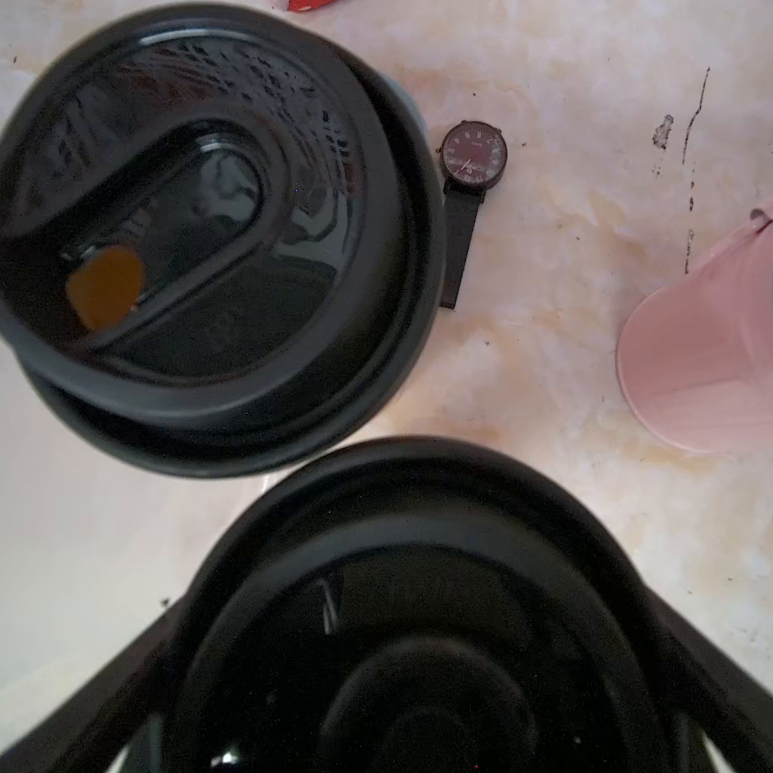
> If I want the fingers aimed exactly at the wristwatch @ (471,166), how do I shift them without going forward? Use a full sentence.
The sideways and vertical offset from the gripper's axis to the wristwatch @ (471,166) is 3.4 cm to the right and 7.9 cm up.
> Does the TCP fall short of the wristwatch @ (471,166) after 50 cm along its heading? (yes/no)
no
